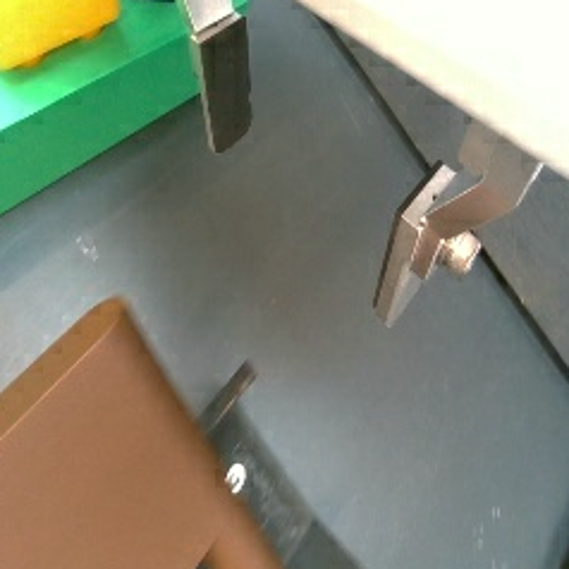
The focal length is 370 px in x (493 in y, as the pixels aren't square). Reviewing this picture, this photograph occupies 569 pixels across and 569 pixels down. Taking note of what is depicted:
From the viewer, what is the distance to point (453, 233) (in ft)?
0.340

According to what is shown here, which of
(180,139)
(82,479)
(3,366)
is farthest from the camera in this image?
(180,139)

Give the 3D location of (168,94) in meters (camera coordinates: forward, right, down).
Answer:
(0.243, -0.076, -0.094)

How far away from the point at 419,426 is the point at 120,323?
0.210 meters

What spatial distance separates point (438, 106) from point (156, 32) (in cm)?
21.0

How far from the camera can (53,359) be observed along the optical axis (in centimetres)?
11.1

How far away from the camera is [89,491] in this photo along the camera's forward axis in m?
0.109

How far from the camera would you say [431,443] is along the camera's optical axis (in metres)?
0.253

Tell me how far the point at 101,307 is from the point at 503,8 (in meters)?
0.119

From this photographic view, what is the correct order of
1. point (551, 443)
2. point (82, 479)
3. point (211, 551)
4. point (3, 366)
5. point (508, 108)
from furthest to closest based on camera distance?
point (551, 443) → point (3, 366) → point (211, 551) → point (82, 479) → point (508, 108)

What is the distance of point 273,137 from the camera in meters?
0.275

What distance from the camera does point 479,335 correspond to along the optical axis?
0.285 meters

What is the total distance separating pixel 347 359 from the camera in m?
0.251

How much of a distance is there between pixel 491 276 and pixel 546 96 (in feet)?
0.898

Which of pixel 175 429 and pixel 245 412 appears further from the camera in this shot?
pixel 245 412

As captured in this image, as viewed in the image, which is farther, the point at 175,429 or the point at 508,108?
the point at 175,429

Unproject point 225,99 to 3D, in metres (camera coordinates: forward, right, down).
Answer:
(0.149, -0.024, -0.056)

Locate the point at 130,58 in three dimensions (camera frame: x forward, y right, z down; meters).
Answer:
(0.202, -0.085, -0.093)

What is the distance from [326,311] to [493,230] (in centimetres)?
14.8

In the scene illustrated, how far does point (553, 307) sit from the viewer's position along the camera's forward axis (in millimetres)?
286

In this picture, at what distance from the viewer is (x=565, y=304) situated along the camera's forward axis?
0.283 meters

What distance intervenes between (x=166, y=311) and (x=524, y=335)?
27.5 centimetres

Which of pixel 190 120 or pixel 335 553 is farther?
pixel 190 120
